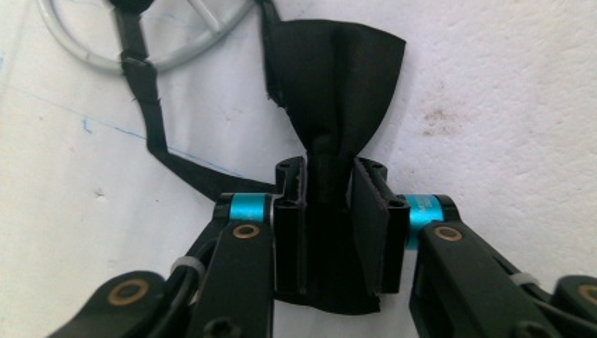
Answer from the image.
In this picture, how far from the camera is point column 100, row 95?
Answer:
Maybe 14.6 cm.
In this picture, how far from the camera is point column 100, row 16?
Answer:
Maybe 14.6 cm.
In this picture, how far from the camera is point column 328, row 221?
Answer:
Maybe 9.4 cm.
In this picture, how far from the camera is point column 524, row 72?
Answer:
Maybe 10.0 cm.
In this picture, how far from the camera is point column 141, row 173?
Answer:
Maybe 13.9 cm.
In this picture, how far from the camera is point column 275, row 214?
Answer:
Maybe 7.4 cm.
